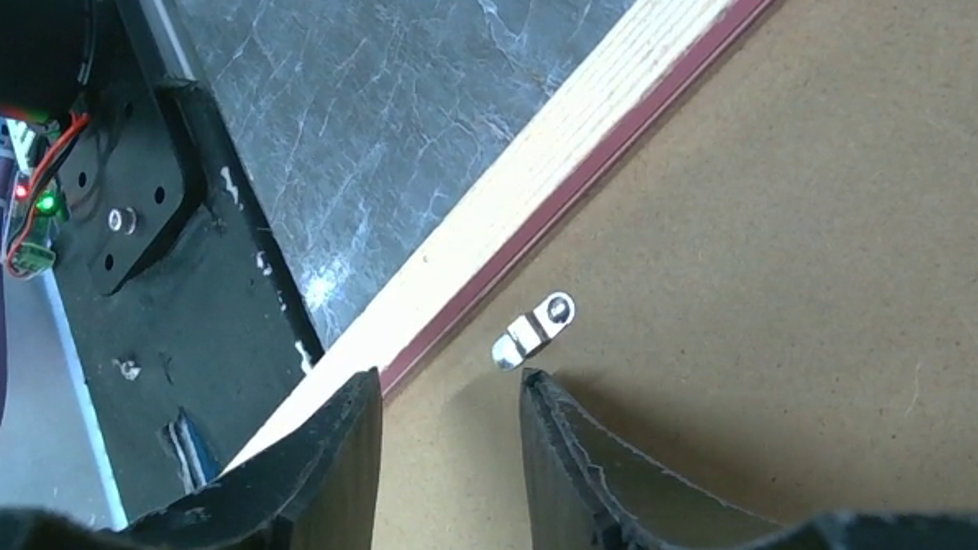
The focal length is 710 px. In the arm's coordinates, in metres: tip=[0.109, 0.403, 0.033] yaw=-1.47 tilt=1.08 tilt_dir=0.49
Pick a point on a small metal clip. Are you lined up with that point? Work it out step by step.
Small metal clip: at (540, 324)
Where the gripper would land, going straight down: (487, 383)
Offset right in the picture: about 0.014 m
Offset up in the picture: about 0.013 m
Picture right, in the arm's axes = (cos(yaw), sin(yaw)) = (cos(-1.47), sin(-1.47)) = (0.101, -0.995)
Picture up, in the arm's axes = (-sin(yaw), cos(yaw)) = (0.995, 0.101)
Move = offset right * picture right + offset up * picture up = 0.014 * (0.101, -0.995) + 0.013 * (0.995, 0.101) = (0.014, -0.013) m
Target = tip + move = (0.109, 0.403) + (0.014, -0.013) = (0.123, 0.390) m
Length of the move = sqrt(0.014^2 + (-0.013)^2) = 0.019 m
Lined up (within 0.02 m)? 0.019 < 0.02, so yes
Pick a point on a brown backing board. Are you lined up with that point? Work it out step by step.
Brown backing board: at (854, 263)
Where the gripper would land, going straight down: (487, 383)
Offset right in the picture: about 0.075 m
Offset up in the picture: about 0.022 m
Picture right, in the arm's axes = (cos(yaw), sin(yaw)) = (cos(-1.47), sin(-1.47)) = (0.101, -0.995)
Picture up, in the arm's axes = (-sin(yaw), cos(yaw)) = (0.995, 0.101)
Move = offset right * picture right + offset up * picture up = 0.075 * (0.101, -0.995) + 0.022 * (0.995, 0.101) = (0.029, -0.072) m
Target = tip + move = (0.109, 0.403) + (0.029, -0.072) = (0.138, 0.331) m
Length of the move = sqrt(0.029^2 + (-0.072)^2) = 0.078 m
Lined up (within 0.02 m)? 0.078 >= 0.02, so no
